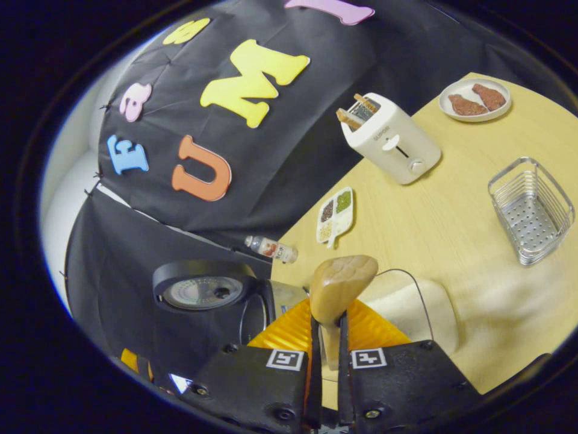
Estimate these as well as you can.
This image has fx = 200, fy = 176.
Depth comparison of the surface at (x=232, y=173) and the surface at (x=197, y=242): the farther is the surface at (x=197, y=242).
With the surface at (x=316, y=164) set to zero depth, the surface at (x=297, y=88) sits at -7.4 inches.
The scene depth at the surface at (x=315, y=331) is 3.3 inches.
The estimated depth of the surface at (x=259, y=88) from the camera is 21.0 inches.
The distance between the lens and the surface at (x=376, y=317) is 3.5 inches.
